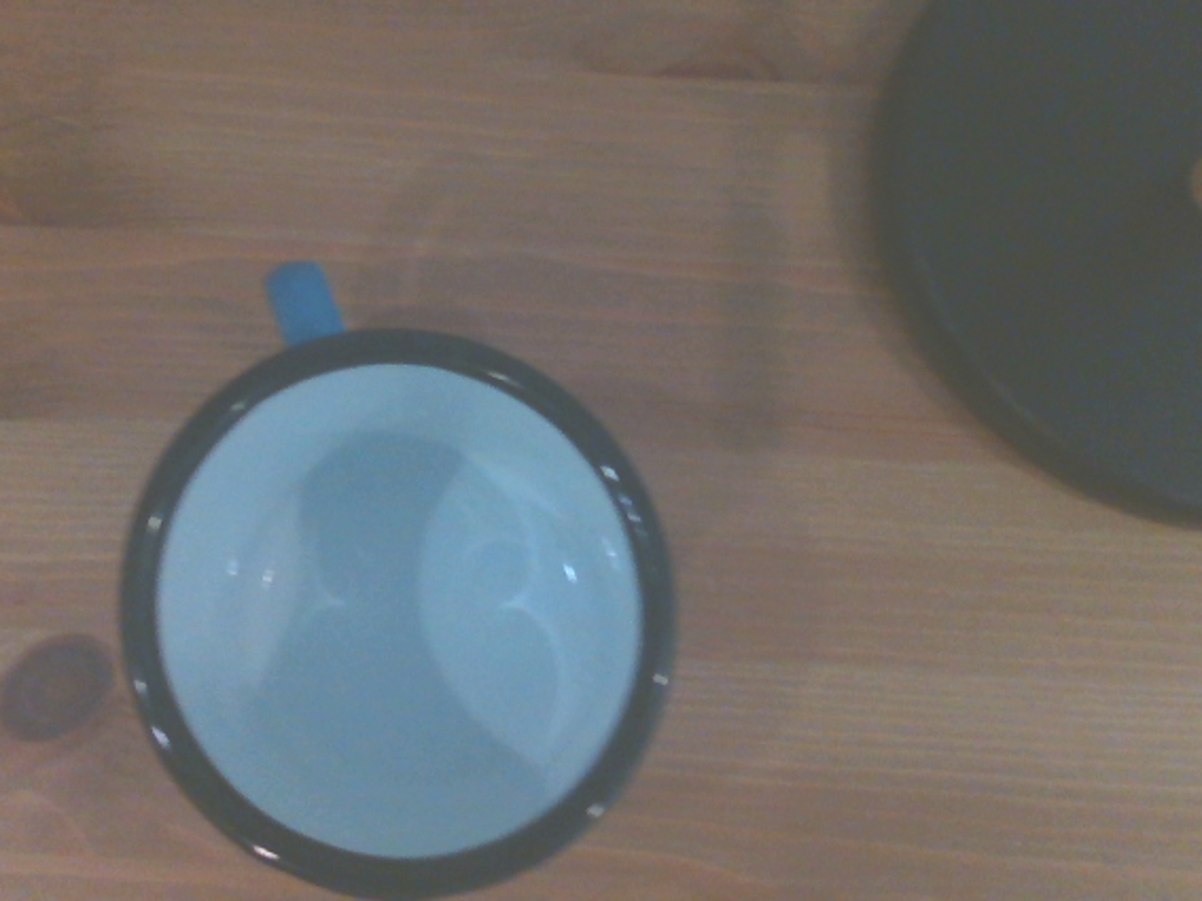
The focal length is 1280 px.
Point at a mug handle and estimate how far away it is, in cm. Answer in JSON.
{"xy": [304, 308], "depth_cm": 24.7}
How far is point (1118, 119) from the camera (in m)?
0.297
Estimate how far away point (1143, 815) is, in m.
0.279
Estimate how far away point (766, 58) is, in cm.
31.6
